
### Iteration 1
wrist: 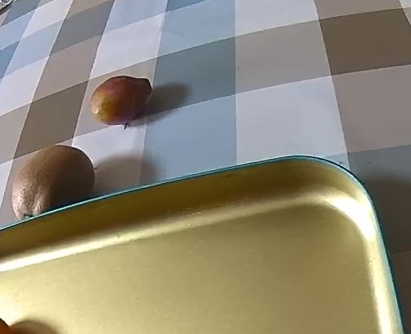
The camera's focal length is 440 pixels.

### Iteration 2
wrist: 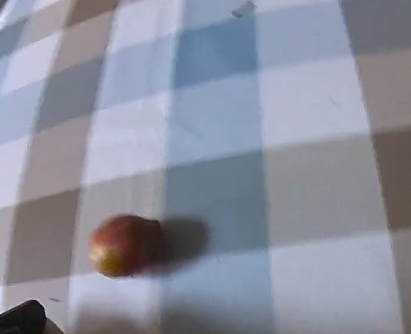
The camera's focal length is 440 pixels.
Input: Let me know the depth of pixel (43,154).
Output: 34.4 cm.
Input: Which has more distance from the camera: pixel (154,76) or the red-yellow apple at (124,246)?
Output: Pixel (154,76).
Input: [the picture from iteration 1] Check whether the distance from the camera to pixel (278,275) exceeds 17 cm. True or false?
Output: True.
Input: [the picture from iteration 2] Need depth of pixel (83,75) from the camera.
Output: 37.5 cm.
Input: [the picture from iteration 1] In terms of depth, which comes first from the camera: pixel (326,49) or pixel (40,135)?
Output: Pixel (326,49).
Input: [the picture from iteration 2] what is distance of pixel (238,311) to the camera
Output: 22.7 cm.
